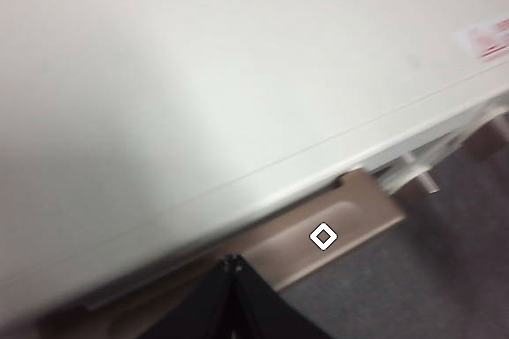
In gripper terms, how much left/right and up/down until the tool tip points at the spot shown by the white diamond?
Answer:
Before approaching the spot shown by the white diamond, the arm must first move 3.4 cm to the right and 0.0 cm up.
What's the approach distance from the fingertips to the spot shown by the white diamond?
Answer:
The spot shown by the white diamond lies ahead of the gripper tips, along the gripper axis, by 3.2 cm.
